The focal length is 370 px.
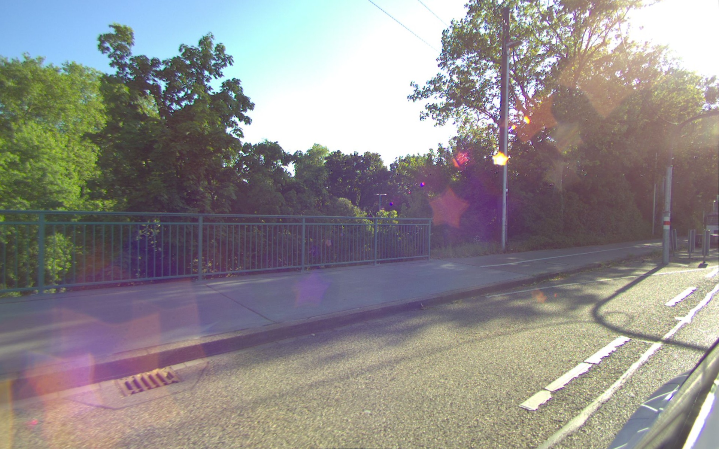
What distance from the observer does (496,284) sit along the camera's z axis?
27.5 ft

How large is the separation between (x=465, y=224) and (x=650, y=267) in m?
7.90

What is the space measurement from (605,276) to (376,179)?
53.1 metres

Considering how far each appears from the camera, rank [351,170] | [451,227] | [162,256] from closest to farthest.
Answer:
1. [162,256]
2. [451,227]
3. [351,170]

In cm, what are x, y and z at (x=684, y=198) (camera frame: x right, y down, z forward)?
(3653, -228, 4117)

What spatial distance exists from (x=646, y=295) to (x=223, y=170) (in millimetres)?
10855

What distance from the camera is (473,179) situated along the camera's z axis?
1851cm

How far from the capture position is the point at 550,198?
68.5 ft

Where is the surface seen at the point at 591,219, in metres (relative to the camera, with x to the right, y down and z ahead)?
(15.17, -0.05, 23.81)

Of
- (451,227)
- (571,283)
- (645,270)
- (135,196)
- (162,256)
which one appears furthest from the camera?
(451,227)

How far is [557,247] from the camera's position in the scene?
61.2 feet

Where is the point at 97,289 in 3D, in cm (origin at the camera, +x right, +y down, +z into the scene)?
(-443, 114, 640)

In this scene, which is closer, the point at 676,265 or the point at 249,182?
the point at 249,182

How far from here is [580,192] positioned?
2603cm

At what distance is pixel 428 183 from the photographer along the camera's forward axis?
20.0 m

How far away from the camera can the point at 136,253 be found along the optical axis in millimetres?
7586

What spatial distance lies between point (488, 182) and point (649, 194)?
3574cm

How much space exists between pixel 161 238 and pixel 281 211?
2935 millimetres

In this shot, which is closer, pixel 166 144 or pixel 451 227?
pixel 166 144

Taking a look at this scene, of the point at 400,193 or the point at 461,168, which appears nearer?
the point at 461,168

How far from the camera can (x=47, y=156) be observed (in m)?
24.8

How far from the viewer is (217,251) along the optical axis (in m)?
9.17

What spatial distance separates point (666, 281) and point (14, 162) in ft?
112
